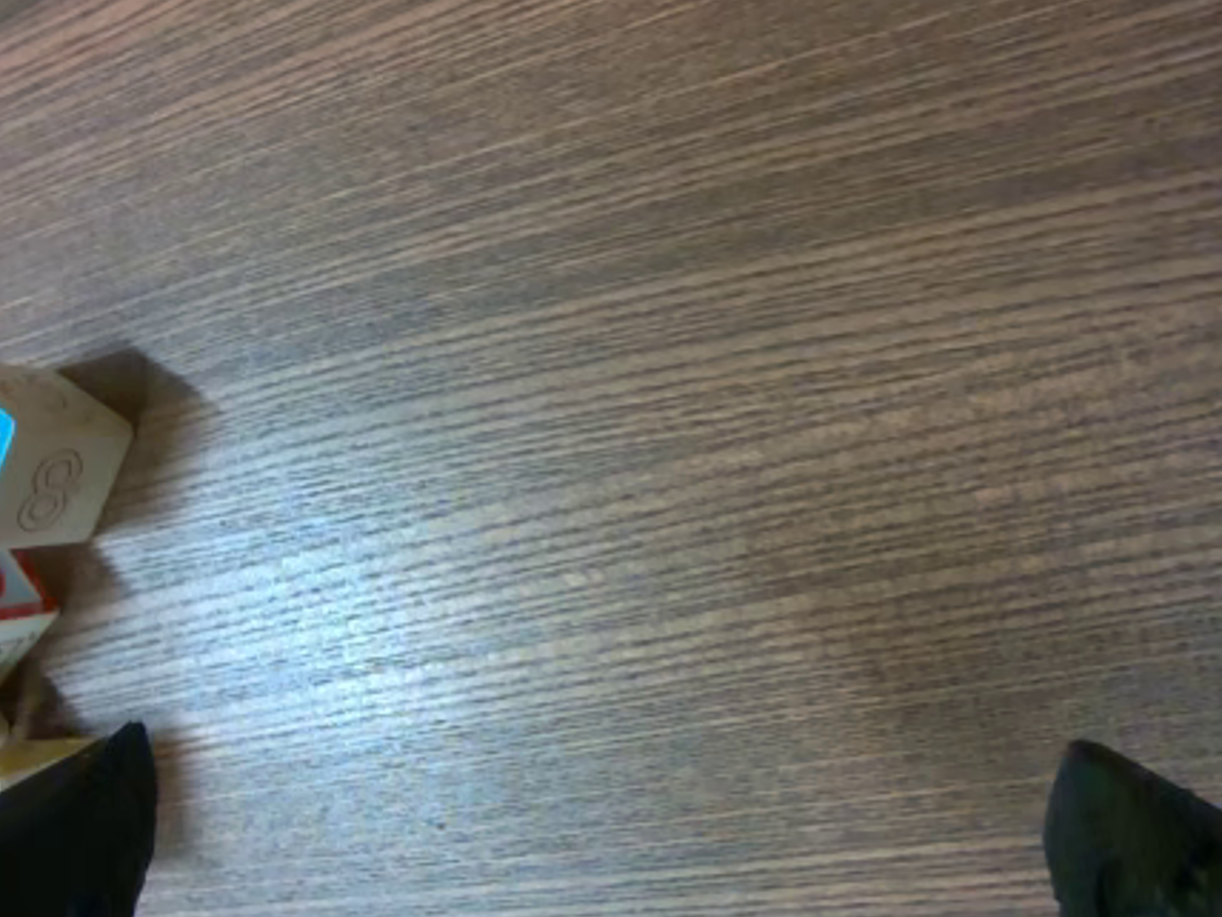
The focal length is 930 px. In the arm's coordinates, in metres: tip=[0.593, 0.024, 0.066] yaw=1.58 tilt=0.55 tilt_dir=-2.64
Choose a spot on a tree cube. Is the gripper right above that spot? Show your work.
Tree cube: at (4, 449)
Where the gripper would land: (715, 661)
Gap right in the image ~ -0.134 m
Gap up in the image ~ 0.036 m
Image right, in the arm's axes = (cos(yaw), sin(yaw)) = (cos(1.58), sin(1.58)) = (-0.009, 1.000)
Image up, in the arm's axes = (-sin(yaw), cos(yaw)) = (-1.000, -0.009)
Move = gap right * image right + gap up * image up = -0.134 * (-0.009, 1.000) + 0.036 * (-1.000, -0.009) = (-0.035, -0.134) m
Goal = tip + move = (0.593, 0.024) + (-0.035, -0.134) = (0.558, -0.110) m
Length of the move = sqrt((-0.035)**2 + (-0.134)**2) = 0.138 m
Lined up (within 0.02 m)? 0.138 >= 0.02, so no
